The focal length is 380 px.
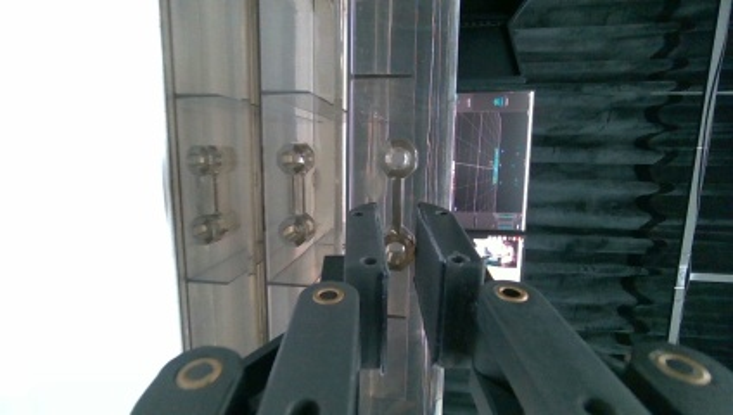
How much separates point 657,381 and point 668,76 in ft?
7.21

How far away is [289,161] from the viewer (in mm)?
131

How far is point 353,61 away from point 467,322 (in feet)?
0.26

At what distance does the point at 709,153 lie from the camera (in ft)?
5.53

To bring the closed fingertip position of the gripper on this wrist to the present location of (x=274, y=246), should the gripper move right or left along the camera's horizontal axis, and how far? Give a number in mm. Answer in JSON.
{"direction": "left", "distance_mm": 43}

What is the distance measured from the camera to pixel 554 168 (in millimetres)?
1778

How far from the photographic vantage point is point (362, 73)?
11.0 centimetres

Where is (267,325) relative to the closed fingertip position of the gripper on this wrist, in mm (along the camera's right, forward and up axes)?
(-46, 31, -39)

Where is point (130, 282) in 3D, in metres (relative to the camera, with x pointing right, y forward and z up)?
(-0.080, 0.127, -0.026)

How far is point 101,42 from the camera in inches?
4.41

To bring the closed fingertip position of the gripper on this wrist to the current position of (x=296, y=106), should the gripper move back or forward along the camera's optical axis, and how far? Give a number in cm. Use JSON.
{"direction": "forward", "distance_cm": 2.0}

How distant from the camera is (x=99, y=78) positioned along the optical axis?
11.2 centimetres

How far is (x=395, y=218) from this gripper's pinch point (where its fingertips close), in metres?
0.006

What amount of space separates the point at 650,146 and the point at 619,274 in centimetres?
61.8

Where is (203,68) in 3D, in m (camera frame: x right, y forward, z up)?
(-0.059, 0.135, 0.050)

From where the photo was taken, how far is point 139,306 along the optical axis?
0.13 meters

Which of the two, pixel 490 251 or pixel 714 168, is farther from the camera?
pixel 714 168

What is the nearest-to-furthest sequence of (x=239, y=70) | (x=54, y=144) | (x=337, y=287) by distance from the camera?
1. (x=337, y=287)
2. (x=54, y=144)
3. (x=239, y=70)

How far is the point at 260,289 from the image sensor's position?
0.477ft

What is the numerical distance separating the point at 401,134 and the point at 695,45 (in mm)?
2246

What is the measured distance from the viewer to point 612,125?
1.73m

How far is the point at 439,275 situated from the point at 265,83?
9.4 centimetres

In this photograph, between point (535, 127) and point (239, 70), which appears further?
point (535, 127)

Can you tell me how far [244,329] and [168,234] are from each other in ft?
0.16

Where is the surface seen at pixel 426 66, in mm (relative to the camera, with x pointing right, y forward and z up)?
(17, 107, 40)

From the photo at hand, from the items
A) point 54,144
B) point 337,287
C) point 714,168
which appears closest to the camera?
point 337,287

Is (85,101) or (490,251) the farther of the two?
(490,251)
